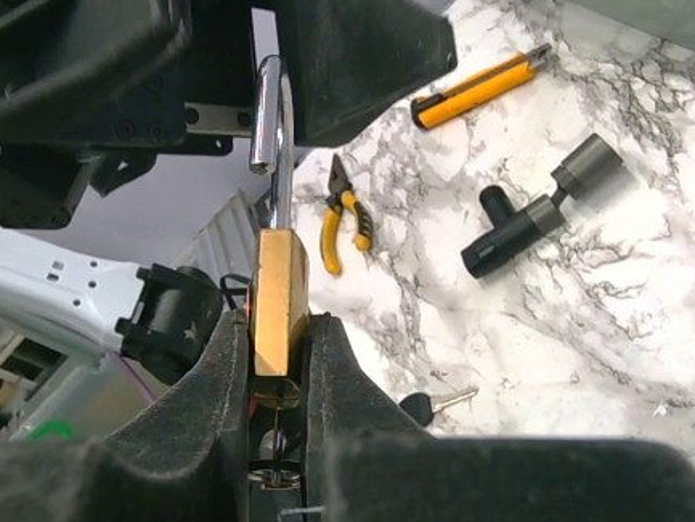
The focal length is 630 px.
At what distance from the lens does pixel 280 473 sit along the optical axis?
122 millimetres

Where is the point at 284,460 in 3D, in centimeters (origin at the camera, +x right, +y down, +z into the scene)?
(-1.2, 3.9, 12.3)

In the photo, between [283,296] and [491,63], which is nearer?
[283,296]

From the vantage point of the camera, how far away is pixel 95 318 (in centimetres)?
47.9

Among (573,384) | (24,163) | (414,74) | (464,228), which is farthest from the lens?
(464,228)

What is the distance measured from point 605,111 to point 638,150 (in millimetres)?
50

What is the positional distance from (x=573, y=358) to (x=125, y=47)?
13.74 inches

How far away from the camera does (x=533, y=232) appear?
1.467 ft

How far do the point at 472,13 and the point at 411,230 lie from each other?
0.263 m

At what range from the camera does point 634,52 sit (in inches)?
19.03

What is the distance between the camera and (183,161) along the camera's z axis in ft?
2.528

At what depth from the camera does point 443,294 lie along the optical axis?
494 millimetres

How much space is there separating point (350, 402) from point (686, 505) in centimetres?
6.2

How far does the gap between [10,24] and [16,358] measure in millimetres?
2841

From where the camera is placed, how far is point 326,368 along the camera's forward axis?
0.105m

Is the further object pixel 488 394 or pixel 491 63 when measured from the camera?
pixel 491 63

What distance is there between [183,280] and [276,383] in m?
0.409

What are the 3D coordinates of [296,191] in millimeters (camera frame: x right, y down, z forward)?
(-59, -79, 721)

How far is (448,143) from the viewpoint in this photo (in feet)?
1.903

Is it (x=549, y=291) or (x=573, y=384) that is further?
(x=549, y=291)

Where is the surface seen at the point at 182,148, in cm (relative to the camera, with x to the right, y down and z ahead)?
(-5.5, -3.8, 20.7)

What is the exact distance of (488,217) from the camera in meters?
0.482

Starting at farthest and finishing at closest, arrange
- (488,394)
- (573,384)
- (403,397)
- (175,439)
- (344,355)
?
(403,397) → (488,394) → (573,384) → (344,355) → (175,439)
